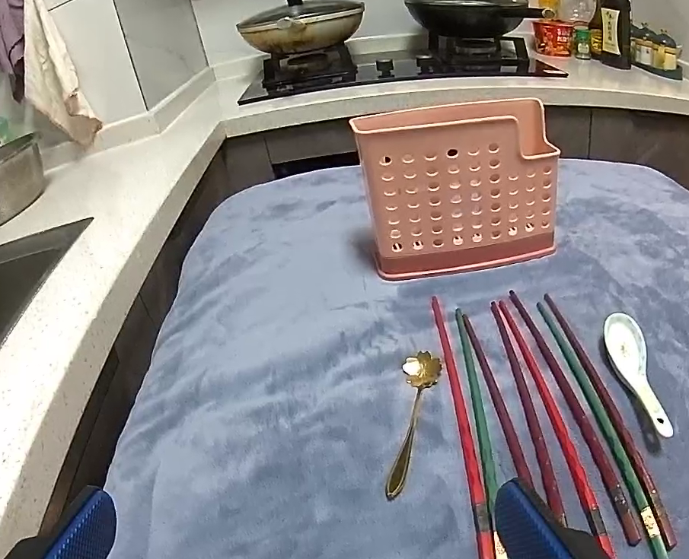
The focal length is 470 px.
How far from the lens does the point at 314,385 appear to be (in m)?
0.342

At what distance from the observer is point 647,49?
1.071 meters

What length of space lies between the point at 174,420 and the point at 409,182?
27.3 centimetres

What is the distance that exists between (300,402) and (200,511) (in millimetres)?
107

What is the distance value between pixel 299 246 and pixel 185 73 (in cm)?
87.9

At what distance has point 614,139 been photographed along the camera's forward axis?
3.041 ft

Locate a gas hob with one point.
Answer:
(398, 63)

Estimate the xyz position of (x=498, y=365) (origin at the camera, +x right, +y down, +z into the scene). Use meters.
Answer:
(0.116, 0.061, 0.334)

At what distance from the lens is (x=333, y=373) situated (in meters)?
0.350

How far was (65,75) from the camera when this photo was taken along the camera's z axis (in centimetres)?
74.2

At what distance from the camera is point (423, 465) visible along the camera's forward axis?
27.3 cm

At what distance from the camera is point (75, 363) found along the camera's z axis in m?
0.340

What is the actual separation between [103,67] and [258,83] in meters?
0.436

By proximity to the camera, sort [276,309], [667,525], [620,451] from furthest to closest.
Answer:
[276,309], [620,451], [667,525]

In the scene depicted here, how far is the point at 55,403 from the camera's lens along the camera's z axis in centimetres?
30.2

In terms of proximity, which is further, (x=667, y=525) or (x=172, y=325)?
(x=172, y=325)

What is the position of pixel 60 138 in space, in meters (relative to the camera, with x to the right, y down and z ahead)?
(-0.612, -0.338, 0.869)

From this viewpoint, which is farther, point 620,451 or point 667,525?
point 620,451
